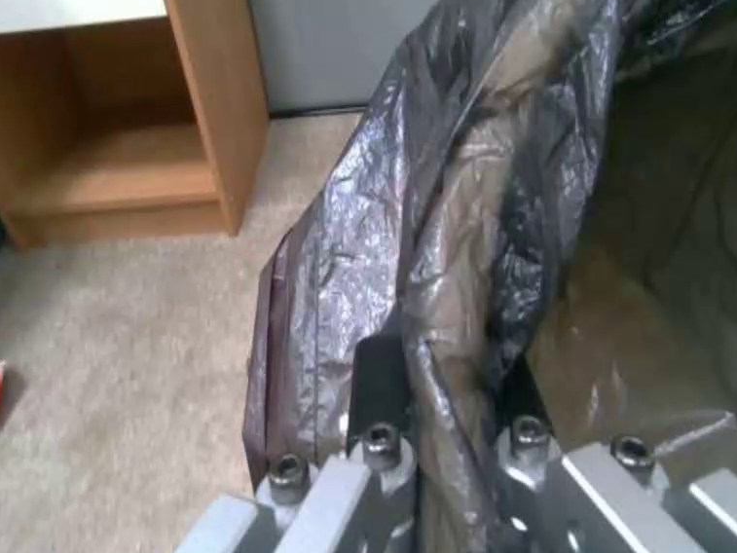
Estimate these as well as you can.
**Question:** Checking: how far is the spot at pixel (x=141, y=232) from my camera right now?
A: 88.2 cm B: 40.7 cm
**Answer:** A

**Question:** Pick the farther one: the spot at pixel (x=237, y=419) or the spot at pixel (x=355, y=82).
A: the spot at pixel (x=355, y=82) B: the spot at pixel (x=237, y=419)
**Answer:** A

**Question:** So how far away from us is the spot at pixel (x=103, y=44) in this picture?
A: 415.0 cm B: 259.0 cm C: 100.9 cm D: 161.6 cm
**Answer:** C

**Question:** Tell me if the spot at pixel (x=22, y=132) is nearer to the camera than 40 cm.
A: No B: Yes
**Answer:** A

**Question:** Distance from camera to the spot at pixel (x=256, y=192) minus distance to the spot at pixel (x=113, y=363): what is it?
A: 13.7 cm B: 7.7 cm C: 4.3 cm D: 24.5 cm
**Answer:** D

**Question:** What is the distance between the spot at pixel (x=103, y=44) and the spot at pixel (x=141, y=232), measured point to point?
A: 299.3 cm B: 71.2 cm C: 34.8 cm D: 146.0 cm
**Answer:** C

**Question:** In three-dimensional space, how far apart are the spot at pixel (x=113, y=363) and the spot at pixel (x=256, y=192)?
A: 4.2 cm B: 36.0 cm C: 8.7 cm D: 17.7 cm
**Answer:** B

